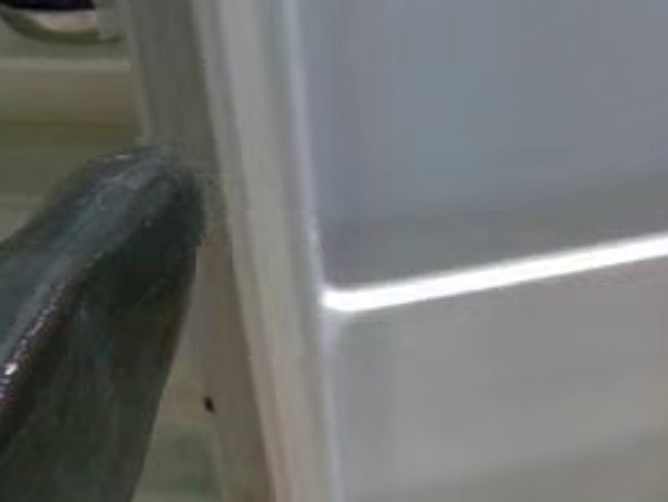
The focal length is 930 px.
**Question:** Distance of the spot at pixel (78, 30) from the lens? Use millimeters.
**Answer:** 555 mm.

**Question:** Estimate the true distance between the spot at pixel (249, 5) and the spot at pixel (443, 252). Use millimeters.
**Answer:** 144 mm.

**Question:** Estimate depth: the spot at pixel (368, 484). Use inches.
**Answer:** 19.4 in.

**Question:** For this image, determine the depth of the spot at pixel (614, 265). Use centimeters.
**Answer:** 43.5 cm.

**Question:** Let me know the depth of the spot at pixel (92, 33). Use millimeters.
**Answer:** 555 mm.

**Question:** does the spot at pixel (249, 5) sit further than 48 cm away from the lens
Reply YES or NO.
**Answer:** NO.

